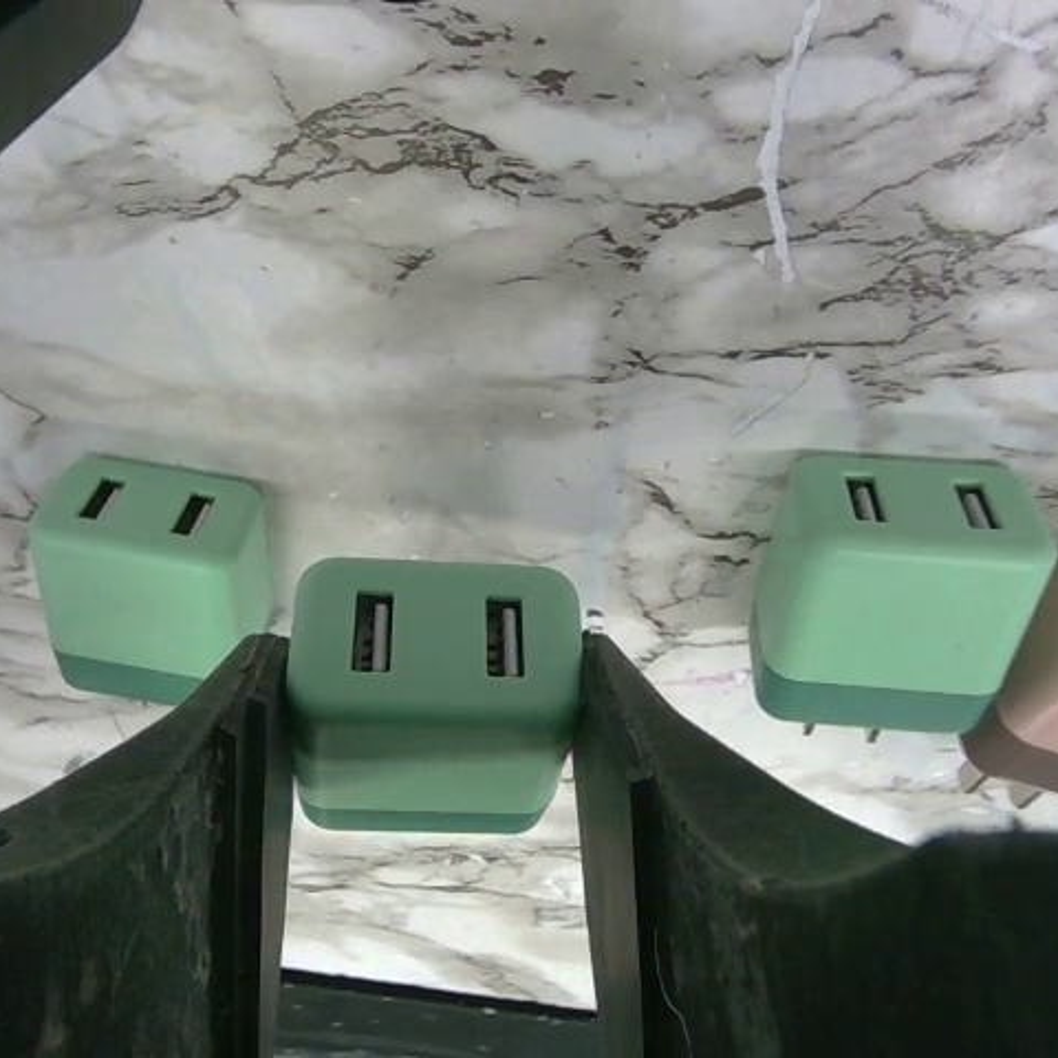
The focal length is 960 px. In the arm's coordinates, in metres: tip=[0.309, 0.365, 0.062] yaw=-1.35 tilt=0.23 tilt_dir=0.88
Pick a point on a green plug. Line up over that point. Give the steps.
Green plug: at (437, 644)
Going straight down, the gripper lands at: (438, 655)
Offset right in the image ≈ 0.002 m
Offset up in the image ≈ 0.015 m
Image right, in the arm's axes = (cos(yaw), sin(yaw)) = (cos(-1.35), sin(-1.35)) = (0.219, -0.976)
Image up, in the arm's axes = (-sin(yaw), cos(yaw)) = (0.976, 0.219)
Move = offset right × image right + offset up × image up = 0.002 × (0.219, -0.976) + 0.015 × (0.976, 0.219) = (0.015, 0.001) m
Target = tip + move = (0.309, 0.365) + (0.015, 0.001) = (0.324, 0.366) m
Length of the move = √(0.015² + 0.001²) = 0.015 m
Already lined up (within 0.02 m)? 0.015 < 0.02, so yes
